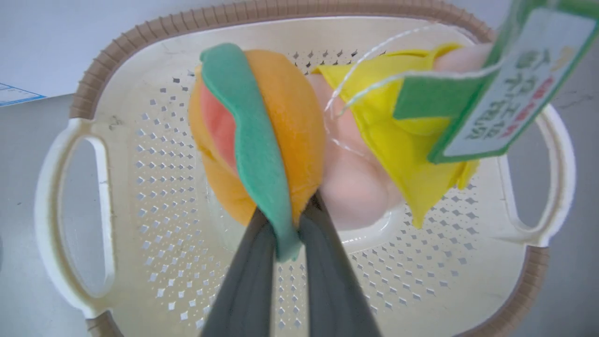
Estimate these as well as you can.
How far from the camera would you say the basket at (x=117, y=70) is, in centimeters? Approximately 14.0 cm.
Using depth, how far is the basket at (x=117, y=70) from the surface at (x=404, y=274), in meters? About 0.296 m apart.
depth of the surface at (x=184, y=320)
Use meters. Looks like 0.167 m.
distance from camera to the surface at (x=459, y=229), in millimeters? Close to 212 mm.
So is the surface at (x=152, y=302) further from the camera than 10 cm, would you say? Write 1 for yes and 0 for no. 1
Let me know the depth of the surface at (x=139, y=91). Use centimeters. The camera is 15.9 cm from the surface at (x=139, y=91).
